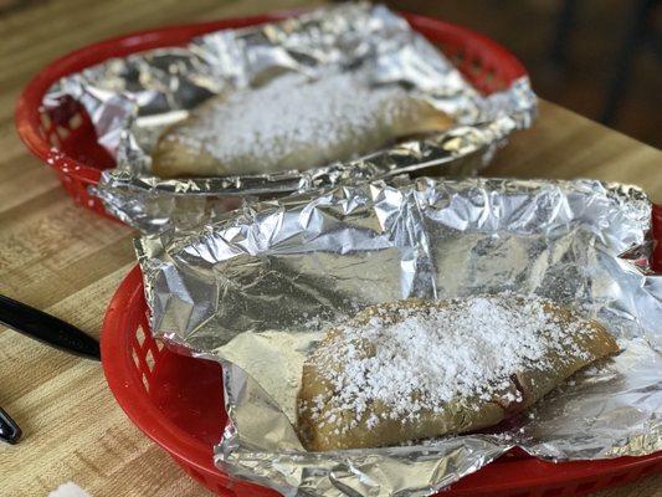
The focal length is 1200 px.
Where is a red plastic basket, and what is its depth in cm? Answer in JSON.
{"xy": [80, 133], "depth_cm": 56.2}
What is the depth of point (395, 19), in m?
0.615
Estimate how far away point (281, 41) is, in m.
0.612
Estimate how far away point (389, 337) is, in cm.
42.7
